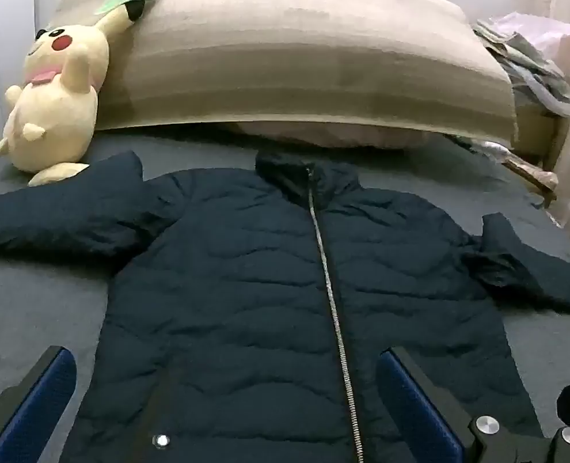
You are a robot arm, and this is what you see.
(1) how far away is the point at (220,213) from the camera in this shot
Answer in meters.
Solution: Roughly 0.46 meters.
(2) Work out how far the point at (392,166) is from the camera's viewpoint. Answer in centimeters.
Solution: Roughly 77 centimeters.
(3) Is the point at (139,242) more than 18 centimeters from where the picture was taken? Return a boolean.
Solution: True
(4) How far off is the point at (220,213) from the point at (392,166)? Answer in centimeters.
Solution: Roughly 47 centimeters.
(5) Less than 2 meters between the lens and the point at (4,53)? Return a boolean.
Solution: True
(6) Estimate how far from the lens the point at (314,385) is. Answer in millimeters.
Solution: Roughly 282 millimeters.
